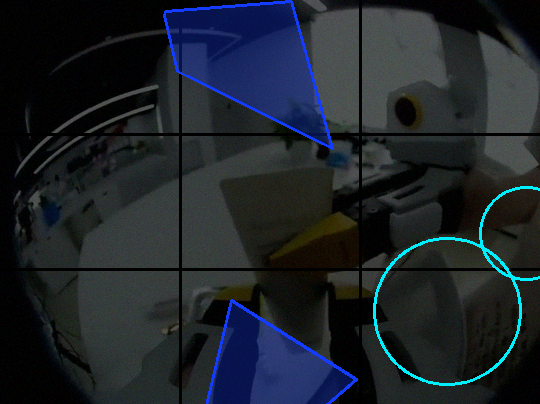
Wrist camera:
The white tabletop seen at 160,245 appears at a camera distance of 0.46 m.
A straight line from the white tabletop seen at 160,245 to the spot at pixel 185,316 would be 0.29 m long.
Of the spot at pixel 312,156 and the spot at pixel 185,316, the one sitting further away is the spot at pixel 312,156.
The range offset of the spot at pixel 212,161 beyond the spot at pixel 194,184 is 2.01 m.
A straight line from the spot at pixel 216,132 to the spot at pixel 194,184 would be 2.88 m long.
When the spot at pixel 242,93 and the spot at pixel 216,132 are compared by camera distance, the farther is the spot at pixel 216,132.
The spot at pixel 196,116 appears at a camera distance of 2.24 m.
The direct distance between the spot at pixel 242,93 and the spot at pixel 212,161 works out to 1.30 m.
